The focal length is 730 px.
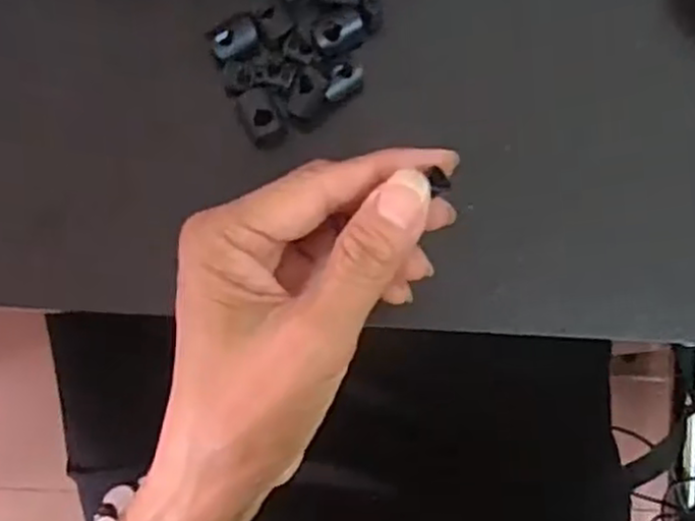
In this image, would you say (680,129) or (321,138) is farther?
(680,129)

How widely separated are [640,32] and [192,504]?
11.14 inches

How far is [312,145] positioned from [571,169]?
0.137m

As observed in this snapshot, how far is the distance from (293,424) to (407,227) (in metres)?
0.069

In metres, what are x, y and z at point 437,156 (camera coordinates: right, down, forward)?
(0.029, -0.034, 0.239)

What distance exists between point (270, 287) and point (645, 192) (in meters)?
0.212

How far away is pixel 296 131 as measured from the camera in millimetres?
307

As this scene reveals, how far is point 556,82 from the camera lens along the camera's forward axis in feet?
1.195

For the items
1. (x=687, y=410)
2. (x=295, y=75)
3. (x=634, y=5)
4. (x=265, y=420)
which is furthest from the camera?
(x=687, y=410)

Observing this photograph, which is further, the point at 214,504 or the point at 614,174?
the point at 614,174

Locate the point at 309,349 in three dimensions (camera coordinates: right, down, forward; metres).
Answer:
(-0.011, 0.026, 0.212)

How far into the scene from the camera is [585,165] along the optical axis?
36.6 centimetres

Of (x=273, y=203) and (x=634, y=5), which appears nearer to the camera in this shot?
(x=273, y=203)

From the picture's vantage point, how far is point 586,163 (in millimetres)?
365

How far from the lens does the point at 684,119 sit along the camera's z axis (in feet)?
1.129

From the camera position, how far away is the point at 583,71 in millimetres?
358

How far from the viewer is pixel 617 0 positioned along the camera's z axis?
345 millimetres

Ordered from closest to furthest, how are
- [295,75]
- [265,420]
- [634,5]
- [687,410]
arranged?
[265,420], [295,75], [634,5], [687,410]

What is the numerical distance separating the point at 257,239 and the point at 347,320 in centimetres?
4.0

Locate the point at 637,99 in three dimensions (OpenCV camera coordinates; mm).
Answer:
(137, -76, 352)

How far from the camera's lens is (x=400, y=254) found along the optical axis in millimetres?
228

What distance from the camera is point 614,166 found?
1.185 ft

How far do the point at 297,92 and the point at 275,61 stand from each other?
17 mm
